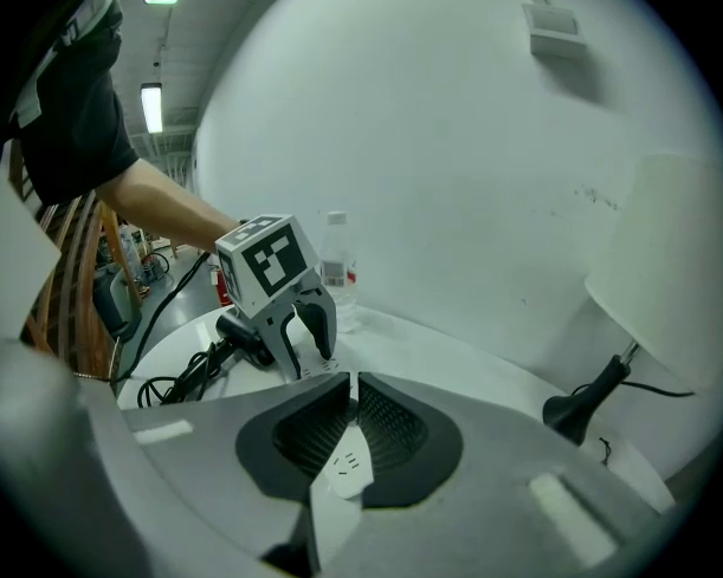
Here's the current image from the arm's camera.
farther one between the spot at <208, 343> and the hair dryer near <237, 333> - the spot at <208, 343>
the spot at <412, 144> depth estimate - 26.1 cm
the spot at <427, 164> compared to the spot at <283, 150>, nearer - the spot at <427, 164>
camera-to-spot at <437, 171> distance - 25.7 cm
the spot at <499, 371> vs the spot at <350, 428> farther - the spot at <499, 371>
the spot at <283, 150> / the hair dryer near <237, 333> distance - 57.5 cm
